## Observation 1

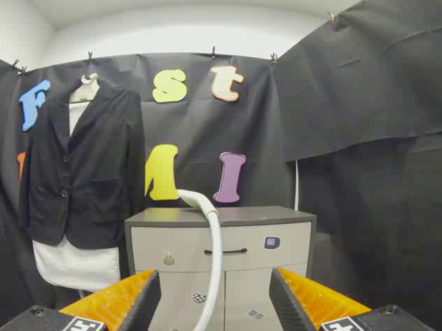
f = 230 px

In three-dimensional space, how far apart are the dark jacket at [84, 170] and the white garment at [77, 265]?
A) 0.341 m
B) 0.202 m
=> A) 0.341 m
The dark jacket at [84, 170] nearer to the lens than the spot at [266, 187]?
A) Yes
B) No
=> A) Yes
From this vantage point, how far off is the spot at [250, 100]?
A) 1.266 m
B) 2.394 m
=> A) 1.266 m
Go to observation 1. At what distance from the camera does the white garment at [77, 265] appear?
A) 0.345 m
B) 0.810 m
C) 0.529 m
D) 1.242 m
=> C) 0.529 m
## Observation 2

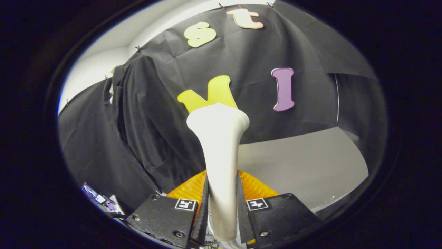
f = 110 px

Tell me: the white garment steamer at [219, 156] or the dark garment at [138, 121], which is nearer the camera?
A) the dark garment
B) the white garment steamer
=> B) the white garment steamer
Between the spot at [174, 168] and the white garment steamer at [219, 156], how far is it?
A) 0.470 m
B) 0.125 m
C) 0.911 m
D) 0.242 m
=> D) 0.242 m
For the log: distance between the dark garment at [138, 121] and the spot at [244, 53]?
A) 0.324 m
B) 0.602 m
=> B) 0.602 m
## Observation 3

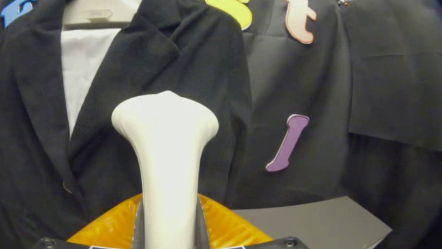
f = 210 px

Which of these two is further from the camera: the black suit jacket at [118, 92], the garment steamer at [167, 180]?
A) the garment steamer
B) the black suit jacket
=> B) the black suit jacket
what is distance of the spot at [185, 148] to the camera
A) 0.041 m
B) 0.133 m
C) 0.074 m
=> B) 0.133 m
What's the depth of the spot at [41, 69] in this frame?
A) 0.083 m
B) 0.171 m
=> B) 0.171 m
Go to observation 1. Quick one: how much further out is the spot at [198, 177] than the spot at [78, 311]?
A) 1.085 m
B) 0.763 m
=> A) 1.085 m
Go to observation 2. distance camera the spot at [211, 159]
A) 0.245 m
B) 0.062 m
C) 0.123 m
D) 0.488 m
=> C) 0.123 m
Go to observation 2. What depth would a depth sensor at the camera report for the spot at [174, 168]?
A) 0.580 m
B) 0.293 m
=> B) 0.293 m
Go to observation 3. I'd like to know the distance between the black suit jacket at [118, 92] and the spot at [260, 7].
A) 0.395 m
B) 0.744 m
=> B) 0.744 m
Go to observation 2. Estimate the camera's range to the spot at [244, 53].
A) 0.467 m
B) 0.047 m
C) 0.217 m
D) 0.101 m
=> A) 0.467 m
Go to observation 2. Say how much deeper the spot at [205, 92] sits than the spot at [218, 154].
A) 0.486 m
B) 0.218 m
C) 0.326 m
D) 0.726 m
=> A) 0.486 m
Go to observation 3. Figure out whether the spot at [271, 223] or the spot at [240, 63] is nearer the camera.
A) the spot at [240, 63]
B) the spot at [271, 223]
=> A) the spot at [240, 63]
